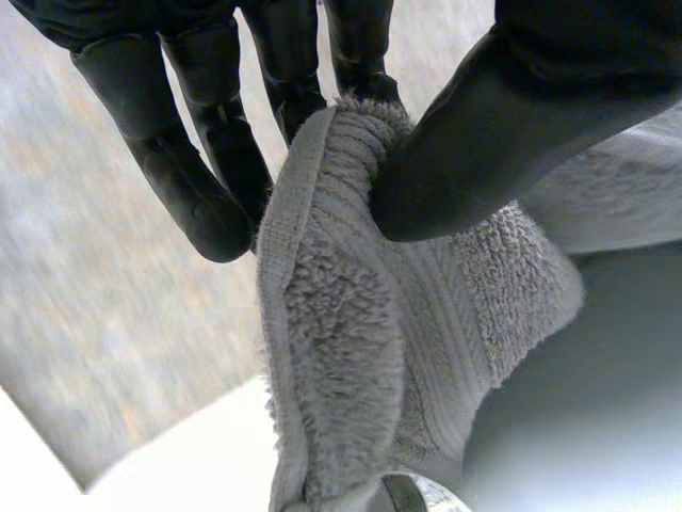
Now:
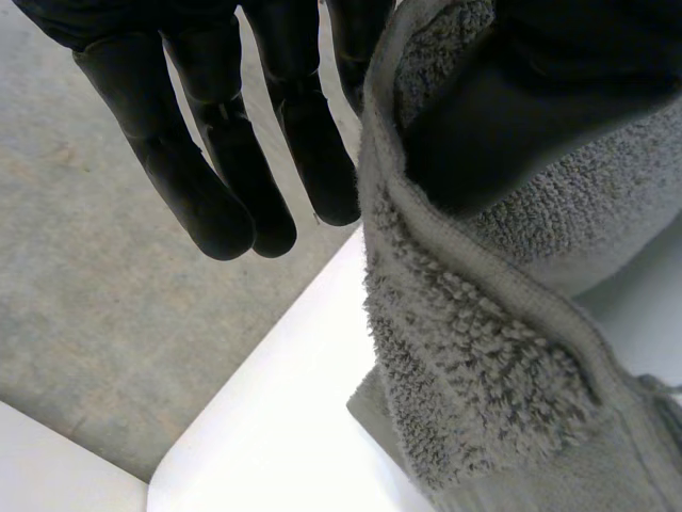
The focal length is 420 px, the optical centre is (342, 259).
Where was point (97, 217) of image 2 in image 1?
[140, 182]
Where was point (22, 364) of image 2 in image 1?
[7, 312]
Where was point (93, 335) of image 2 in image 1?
[90, 306]
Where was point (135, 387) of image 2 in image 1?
[113, 378]
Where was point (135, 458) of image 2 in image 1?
[84, 455]
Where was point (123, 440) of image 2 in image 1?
[79, 432]
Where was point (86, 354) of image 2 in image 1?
[76, 324]
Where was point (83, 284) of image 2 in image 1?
[100, 248]
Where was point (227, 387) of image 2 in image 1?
[210, 413]
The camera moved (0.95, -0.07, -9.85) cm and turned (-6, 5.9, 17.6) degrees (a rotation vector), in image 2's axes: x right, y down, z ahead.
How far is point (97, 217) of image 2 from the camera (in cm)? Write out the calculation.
In image 1: (140, 182)
Lens distortion: small
With the camera's turn undone = (140, 182) rotated by (6, -5.9, -17.6) degrees = (58, 208)
Parallax in x = 58 - 97 = -39 px
Pixels from centre = 58 - 342 = -284 px
Depth = (focal length * move right - pixels from centre * move ahead) / parallax = (420 * 0.95 - (-284) * (-9.85)) / (-39) = (399 - 2797.4) / (-39) = -2398.4 / (-39) = 61.5 cm
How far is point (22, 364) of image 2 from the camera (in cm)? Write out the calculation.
In image 1: (7, 312)
Lens distortion: small
With the camera's turn undone = (7, 312) rotated by (6, -5.9, -17.6) degrees = (-33, 383)
Parallax in x = -33 - 22 = -55 px
Pixels from centre = -33 - 342 = -375 px
Depth = (focal length * move right - pixels from centre * move ahead) / parallax = (420 * 0.95 - (-375) * (-9.85)) / (-55) = (399 - 3693.75) / (-55) = -3294.75 / (-55) = 59.9 cm
